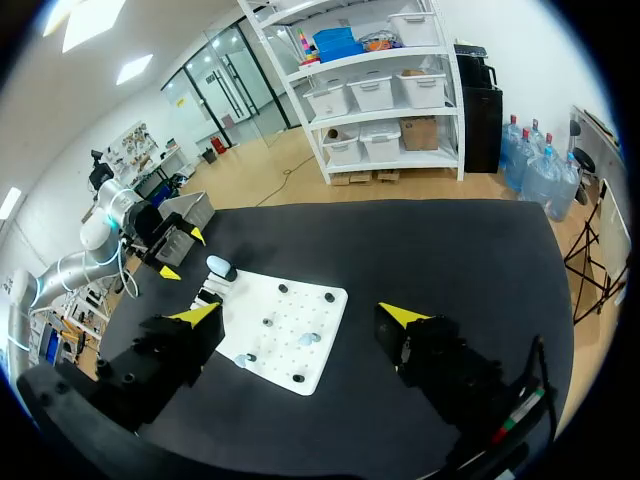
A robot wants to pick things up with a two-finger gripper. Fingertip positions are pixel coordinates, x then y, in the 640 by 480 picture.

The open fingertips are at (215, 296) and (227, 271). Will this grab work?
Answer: No

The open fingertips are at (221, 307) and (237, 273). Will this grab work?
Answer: No

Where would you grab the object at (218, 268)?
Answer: [[218, 281], [230, 261]]

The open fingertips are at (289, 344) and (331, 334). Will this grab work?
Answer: No

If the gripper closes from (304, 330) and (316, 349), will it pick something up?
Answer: Yes

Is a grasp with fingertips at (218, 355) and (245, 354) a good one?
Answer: No

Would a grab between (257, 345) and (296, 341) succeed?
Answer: No

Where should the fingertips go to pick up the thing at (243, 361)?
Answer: [[234, 363], [268, 362]]

